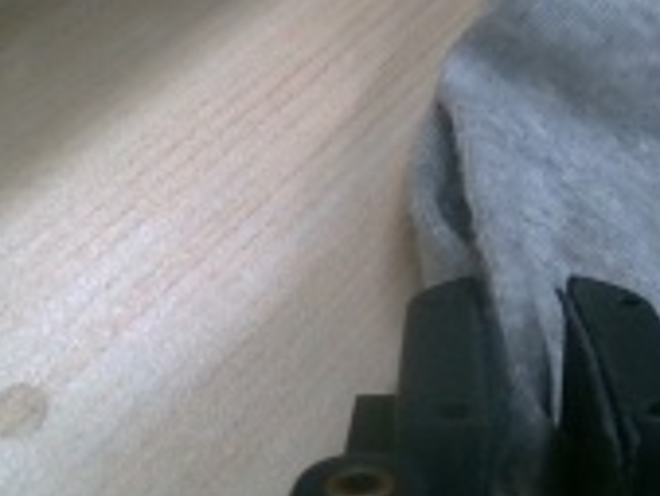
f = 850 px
A straight line from the surface at 318,357 to the surface at 267,462 would be 1.6 centimetres long.
From where the picture was taken, the surface at 306,216 is about 12.2 centimetres away.
From the viewpoint of this photo, the surface at 318,357 is 11.3 centimetres away.
The surface at 9,95 lies at roughly 11.8 centimetres from the camera.
Along the camera's viewing axis, the surface at 232,271 is 11.5 centimetres out.
